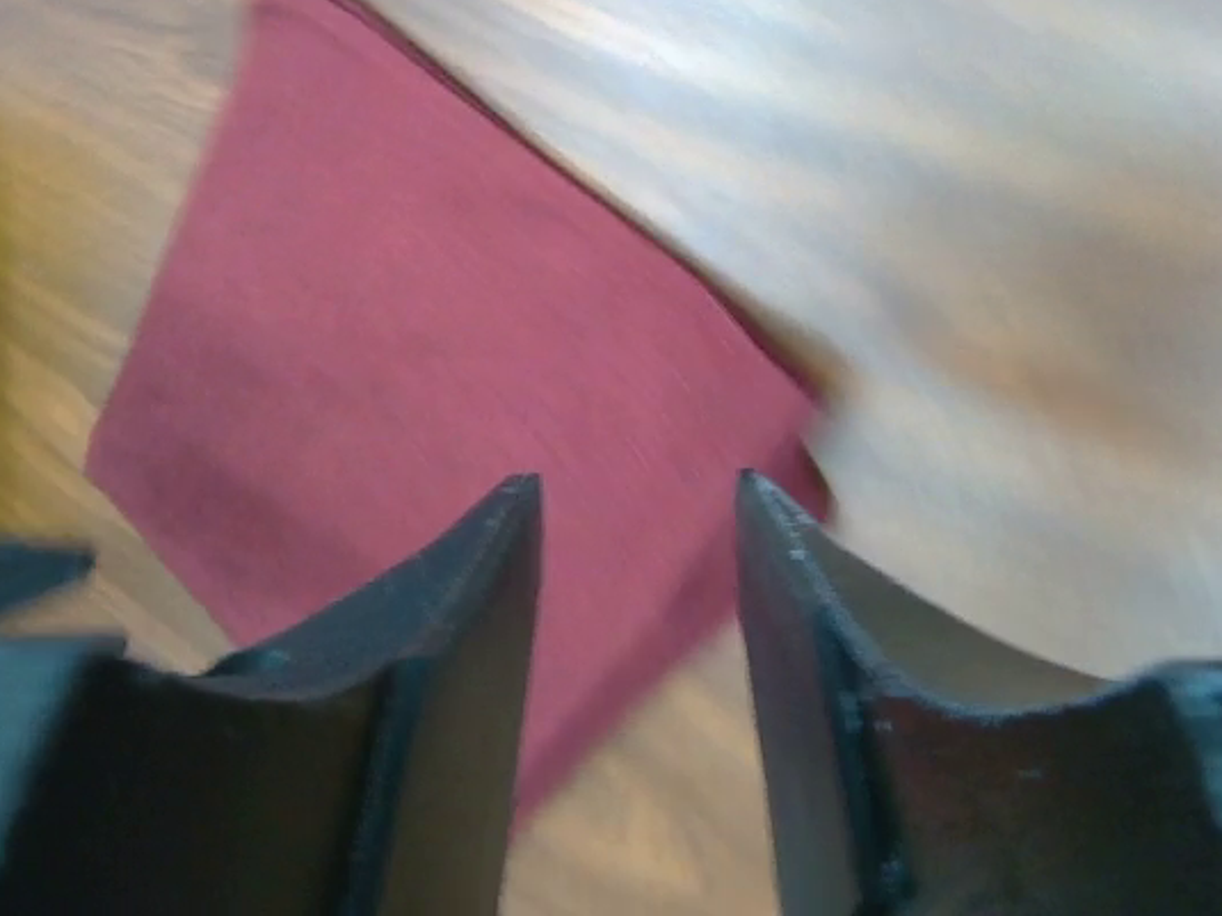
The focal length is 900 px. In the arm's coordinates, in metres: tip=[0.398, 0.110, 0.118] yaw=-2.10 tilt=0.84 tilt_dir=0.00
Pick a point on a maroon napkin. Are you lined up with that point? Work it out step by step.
Maroon napkin: at (400, 316)
Where the gripper would land if lowered vertically: (829, 389)
Gap right in the picture ~ -0.150 m
Gap up in the picture ~ 0.012 m
Picture right, in the arm's axes = (cos(yaw), sin(yaw)) = (cos(-2.10), sin(-2.10)) = (-0.505, -0.863)
Picture up, in the arm's axes = (-sin(yaw), cos(yaw)) = (0.863, -0.505)
Move = gap right * picture right + gap up * picture up = -0.150 * (-0.505, -0.863) + 0.012 * (0.863, -0.505) = (0.086, 0.123) m
New position = tip + move = (0.398, 0.110) + (0.086, 0.123) = (0.484, 0.233) m
Distance to move = sqrt(0.086**2 + 0.123**2) = 0.150 m
Lined up (within 0.02 m)? 0.150 >= 0.02, so no
